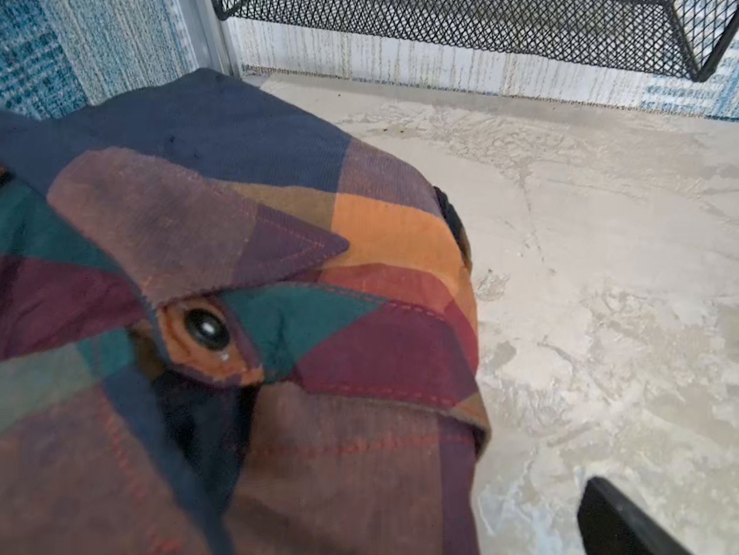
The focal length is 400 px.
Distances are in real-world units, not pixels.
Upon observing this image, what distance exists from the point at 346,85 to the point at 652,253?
304 millimetres

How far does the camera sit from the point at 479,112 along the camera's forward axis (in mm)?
361

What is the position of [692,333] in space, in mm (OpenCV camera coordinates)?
(176, 28, 207)

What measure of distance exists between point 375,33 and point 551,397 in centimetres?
24.3

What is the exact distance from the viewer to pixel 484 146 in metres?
0.325

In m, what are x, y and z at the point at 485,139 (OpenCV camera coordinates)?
(0.099, -0.110, 0.332)

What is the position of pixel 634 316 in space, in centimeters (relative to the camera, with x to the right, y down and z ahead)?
(14.9, 2.0, 21.5)

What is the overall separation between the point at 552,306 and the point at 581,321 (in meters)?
0.016

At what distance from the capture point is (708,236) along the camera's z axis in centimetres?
25.3

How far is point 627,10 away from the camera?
288 mm

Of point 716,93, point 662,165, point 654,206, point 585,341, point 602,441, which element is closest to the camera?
point 602,441

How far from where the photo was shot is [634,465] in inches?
6.54

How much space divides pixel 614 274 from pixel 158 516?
250 mm

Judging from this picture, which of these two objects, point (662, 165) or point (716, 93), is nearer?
point (662, 165)

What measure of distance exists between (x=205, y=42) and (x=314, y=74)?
0.115 m

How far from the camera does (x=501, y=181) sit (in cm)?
29.5

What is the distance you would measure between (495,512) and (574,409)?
6.1 cm

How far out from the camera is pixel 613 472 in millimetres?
165

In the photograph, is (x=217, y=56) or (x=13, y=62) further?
(x=217, y=56)

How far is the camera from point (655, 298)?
22.2 centimetres

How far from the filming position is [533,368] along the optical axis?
0.646 feet

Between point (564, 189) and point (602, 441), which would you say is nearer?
point (602, 441)

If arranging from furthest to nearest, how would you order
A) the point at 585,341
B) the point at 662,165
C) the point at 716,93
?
1. the point at 716,93
2. the point at 662,165
3. the point at 585,341
